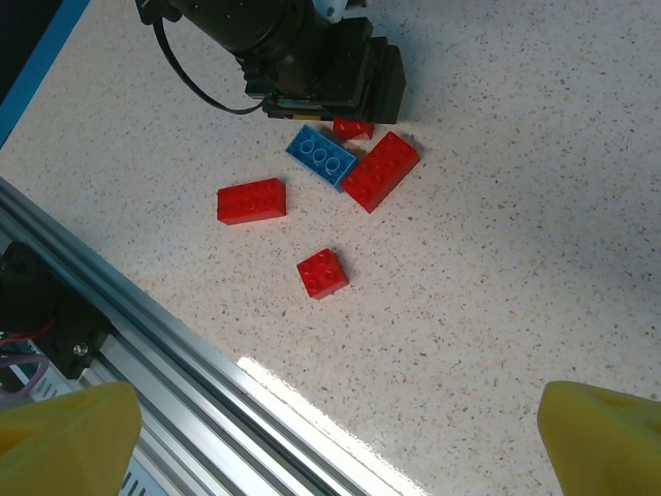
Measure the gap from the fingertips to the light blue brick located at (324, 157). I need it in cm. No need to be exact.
The light blue brick located at (324, 157) is 29 centimeters away.
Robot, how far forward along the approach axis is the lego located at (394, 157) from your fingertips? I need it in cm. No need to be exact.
That'd be 27 centimeters.
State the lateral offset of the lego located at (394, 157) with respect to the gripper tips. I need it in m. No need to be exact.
Something like 0.05 meters right.
